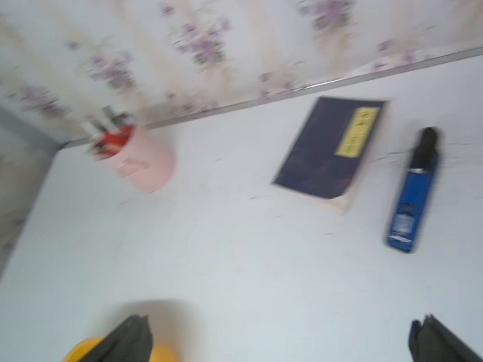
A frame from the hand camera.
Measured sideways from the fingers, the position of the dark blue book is 7.1 cm right.
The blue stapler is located 32.9 cm from the end effector's fingertips.
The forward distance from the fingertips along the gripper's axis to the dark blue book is 33.3 cm.
